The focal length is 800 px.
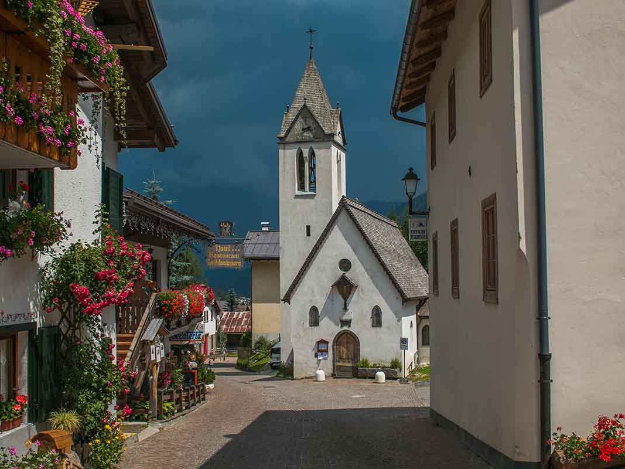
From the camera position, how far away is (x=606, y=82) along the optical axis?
379 inches

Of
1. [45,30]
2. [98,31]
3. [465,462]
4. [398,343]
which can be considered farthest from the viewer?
[398,343]

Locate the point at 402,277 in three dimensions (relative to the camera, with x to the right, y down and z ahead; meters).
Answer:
(4.52, 2.16, 40.27)

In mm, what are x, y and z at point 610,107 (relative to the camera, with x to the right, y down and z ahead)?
(3555, -1512, 9601)

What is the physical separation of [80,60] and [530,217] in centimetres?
549

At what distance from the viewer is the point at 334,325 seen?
3929 cm

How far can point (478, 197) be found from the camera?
39.6 ft

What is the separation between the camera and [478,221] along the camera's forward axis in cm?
1221

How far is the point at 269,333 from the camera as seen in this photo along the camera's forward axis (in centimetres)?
5663

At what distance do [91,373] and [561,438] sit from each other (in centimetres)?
645

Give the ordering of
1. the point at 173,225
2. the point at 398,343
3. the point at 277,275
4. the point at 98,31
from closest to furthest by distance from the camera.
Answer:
the point at 98,31, the point at 173,225, the point at 398,343, the point at 277,275

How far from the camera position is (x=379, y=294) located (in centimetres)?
3879

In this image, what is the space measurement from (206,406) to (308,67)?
30.3 meters

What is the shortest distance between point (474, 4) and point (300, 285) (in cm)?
2873

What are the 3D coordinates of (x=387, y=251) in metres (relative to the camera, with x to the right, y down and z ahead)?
(3.83, 0.88, 41.04)

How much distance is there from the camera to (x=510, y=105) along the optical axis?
965cm

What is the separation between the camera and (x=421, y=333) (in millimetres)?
43690

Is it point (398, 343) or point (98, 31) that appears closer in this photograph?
point (98, 31)

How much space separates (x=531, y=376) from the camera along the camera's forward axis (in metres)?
9.44

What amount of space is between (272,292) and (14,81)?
166ft

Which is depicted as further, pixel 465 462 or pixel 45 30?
pixel 465 462

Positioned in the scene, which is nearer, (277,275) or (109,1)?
(109,1)

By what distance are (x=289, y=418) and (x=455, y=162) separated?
958 centimetres
